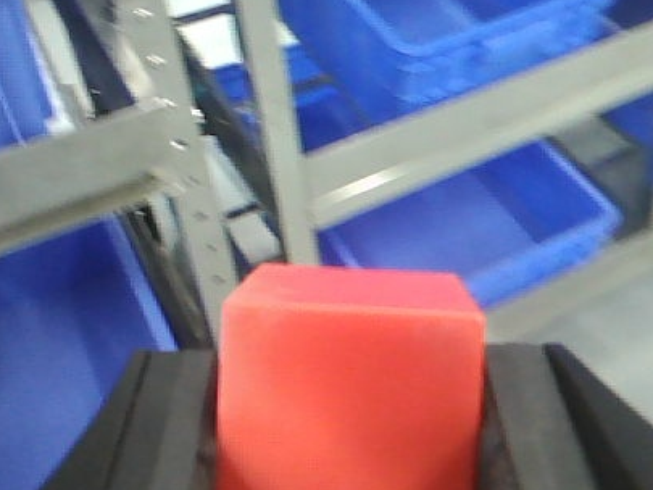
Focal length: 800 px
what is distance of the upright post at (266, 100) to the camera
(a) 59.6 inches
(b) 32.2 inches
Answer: (b) 32.2 inches
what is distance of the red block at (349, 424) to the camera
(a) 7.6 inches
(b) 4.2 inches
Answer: (b) 4.2 inches
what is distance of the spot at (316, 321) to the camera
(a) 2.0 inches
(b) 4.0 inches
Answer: (b) 4.0 inches
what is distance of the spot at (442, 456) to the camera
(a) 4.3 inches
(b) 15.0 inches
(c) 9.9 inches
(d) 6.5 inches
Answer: (a) 4.3 inches
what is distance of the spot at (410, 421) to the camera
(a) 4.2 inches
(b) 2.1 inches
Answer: (a) 4.2 inches
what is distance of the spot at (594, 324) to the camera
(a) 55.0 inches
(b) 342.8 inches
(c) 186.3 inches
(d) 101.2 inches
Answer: (a) 55.0 inches
